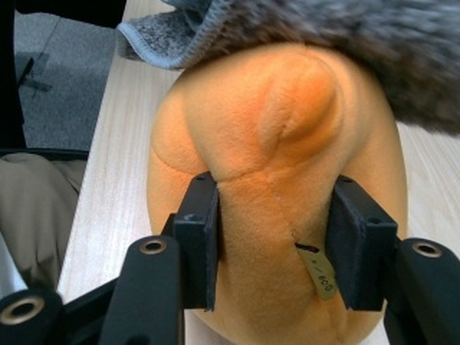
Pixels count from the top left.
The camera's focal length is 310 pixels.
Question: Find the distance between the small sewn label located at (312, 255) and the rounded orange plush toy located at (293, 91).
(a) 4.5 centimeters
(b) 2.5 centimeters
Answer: (a) 4.5 centimeters

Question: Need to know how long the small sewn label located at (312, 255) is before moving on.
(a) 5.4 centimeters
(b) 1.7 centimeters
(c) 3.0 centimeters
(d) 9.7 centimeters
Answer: (b) 1.7 centimeters

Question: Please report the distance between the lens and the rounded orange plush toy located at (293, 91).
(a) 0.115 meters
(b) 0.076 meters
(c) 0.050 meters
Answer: (b) 0.076 meters

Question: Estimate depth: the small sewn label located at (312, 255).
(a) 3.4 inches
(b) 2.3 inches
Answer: (a) 3.4 inches

